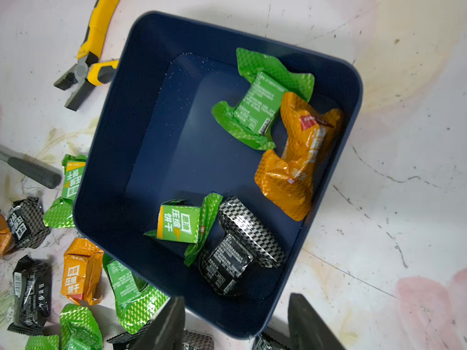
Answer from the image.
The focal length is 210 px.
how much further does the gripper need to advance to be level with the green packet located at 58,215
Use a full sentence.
Depth-wise, along the approach, the green packet located at 58,215 lies in front of the fingers by 13.5 cm.
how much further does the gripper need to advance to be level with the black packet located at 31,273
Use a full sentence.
Depth-wise, along the approach, the black packet located at 31,273 lies in front of the fingers by 12.2 cm.
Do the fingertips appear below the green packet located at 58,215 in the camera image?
Yep.
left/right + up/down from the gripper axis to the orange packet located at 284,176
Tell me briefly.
You'd move 3.8 cm to the right and 2.0 cm up.
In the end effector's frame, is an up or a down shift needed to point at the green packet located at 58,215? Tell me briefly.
You'd move down.
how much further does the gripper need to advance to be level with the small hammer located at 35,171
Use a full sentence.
Depth-wise, along the approach, the small hammer located at 35,171 lies in front of the fingers by 18.2 cm.
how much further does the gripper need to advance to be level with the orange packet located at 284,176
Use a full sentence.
Depth-wise, along the approach, the orange packet located at 284,176 lies in front of the fingers by 9.0 cm.
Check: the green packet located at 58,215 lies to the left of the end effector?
Yep.
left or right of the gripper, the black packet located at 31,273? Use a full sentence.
To center on the black packet located at 31,273, the arm must translate left.
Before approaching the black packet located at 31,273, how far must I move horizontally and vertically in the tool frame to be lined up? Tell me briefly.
Shift 24.7 cm to the left and 11.6 cm down.
